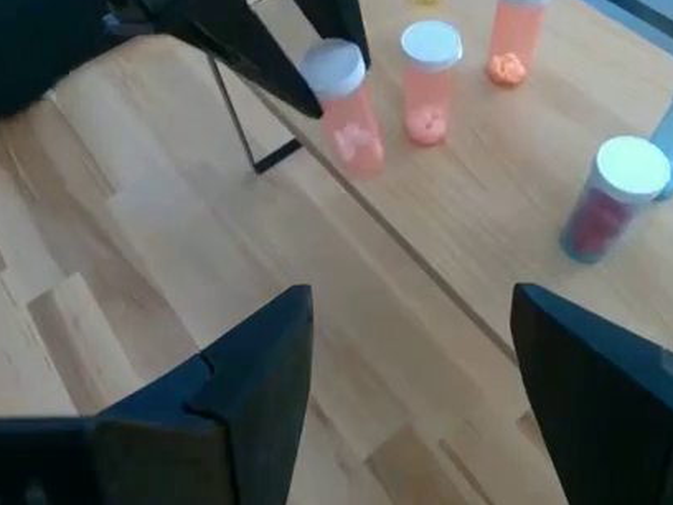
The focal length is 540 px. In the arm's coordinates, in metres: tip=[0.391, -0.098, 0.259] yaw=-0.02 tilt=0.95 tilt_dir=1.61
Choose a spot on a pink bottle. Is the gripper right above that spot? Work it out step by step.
Pink bottle: at (350, 124)
Going straight down, the gripper lands at: (422, 479)
Error right in the image ~ -0.026 m
Error up in the image ~ 0.117 m
Image right, in the arm's axes = (cos(yaw), sin(yaw)) = (cos(-0.02), sin(-0.02)) = (1.000, -0.020)
Image up, in the arm's axes = (-sin(yaw), cos(yaw)) = (0.020, 1.000)
Move = error right * image right + error up * image up = -0.026 * (1.000, -0.020) + 0.117 * (0.020, 1.000) = (-0.024, 0.118) m
Target = tip + move = (0.391, -0.098) + (-0.024, 0.118) = (0.367, 0.020) m
Distance to move = sqrt((-0.024)**2 + 0.118**2) = 0.120 m
Lined up (within 0.02 m)? 0.120 >= 0.02, so no
